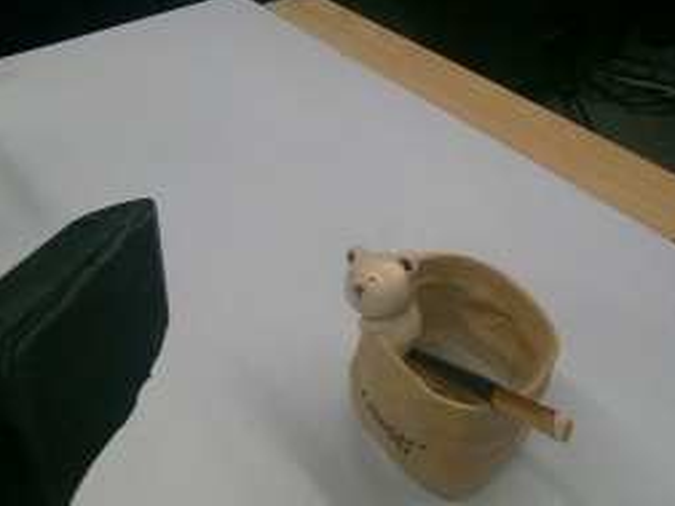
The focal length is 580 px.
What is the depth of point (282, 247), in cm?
36.6
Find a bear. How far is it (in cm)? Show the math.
Position in the image: (381, 271)
Edges: (383, 253), (383, 335)
Size in the image = 335 - 253 = 82 px
Real size ~ 3.2 cm
Depth = focal length * real size / size in the image = 580 * 3.2 / 82 = 22.6 cm
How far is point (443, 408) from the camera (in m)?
0.205
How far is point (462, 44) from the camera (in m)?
1.725
